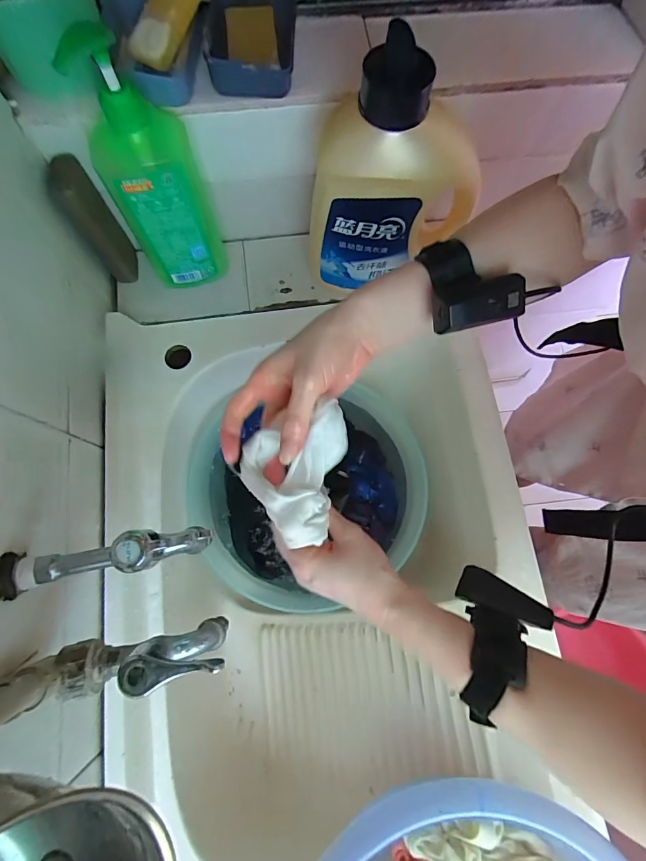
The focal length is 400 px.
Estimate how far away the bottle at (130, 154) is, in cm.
42.1
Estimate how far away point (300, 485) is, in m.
0.301
